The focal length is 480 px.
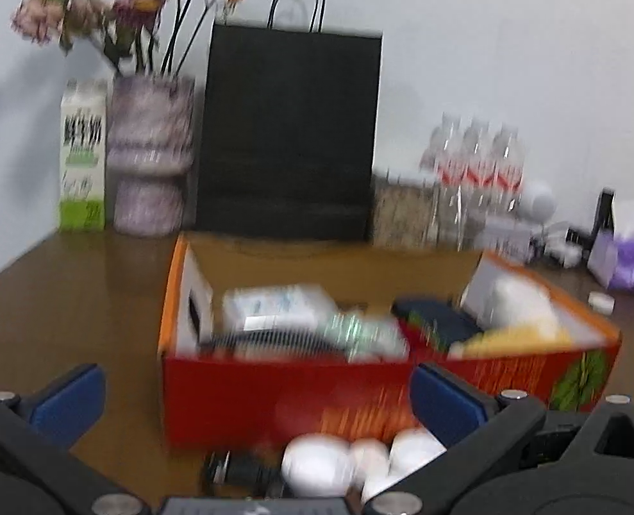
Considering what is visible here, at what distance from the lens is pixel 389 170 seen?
748mm

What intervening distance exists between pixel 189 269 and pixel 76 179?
1.251 ft

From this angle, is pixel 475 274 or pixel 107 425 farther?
pixel 475 274

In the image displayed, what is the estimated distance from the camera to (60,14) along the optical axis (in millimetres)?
497

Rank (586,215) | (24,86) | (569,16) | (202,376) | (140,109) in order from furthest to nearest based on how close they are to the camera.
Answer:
(586,215) → (569,16) → (24,86) → (140,109) → (202,376)

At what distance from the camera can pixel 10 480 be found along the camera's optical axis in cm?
5.5

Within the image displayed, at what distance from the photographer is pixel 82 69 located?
695 mm

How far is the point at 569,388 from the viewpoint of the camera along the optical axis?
0.997ft

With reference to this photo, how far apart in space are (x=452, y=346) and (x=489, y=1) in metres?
0.69

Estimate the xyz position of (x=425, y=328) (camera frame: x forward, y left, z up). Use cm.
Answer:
(40.7, -9.5, -6.1)

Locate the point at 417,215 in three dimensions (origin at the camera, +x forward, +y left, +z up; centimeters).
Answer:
(73.8, -15.8, 6.4)

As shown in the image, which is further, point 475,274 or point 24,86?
point 24,86

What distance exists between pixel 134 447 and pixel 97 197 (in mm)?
518

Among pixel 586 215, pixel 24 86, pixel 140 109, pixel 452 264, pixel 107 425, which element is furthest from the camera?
pixel 586 215

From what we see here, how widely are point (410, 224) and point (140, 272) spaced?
414mm

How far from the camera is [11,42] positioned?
65.5cm

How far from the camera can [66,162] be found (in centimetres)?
64.2

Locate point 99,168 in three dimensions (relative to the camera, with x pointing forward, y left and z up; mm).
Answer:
(662, 327, 135)

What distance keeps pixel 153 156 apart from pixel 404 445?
53.5 centimetres

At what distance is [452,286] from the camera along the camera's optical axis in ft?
1.70

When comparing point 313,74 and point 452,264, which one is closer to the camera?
point 452,264

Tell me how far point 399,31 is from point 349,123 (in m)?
0.23

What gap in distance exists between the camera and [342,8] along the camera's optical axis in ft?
2.38
